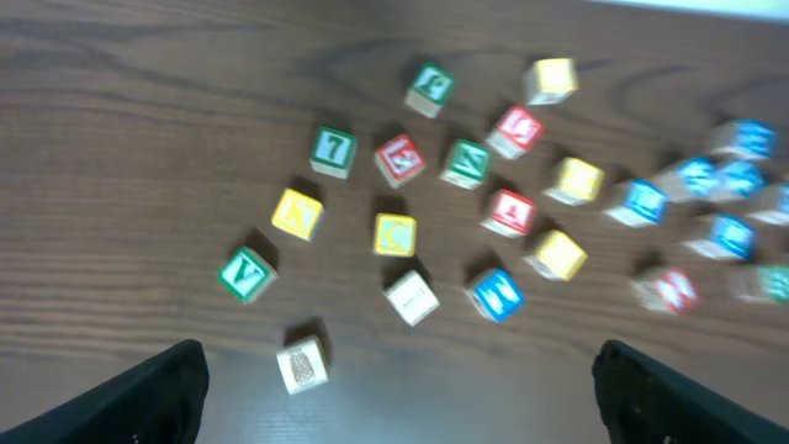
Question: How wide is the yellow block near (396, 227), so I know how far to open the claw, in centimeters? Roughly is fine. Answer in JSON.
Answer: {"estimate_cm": 3}

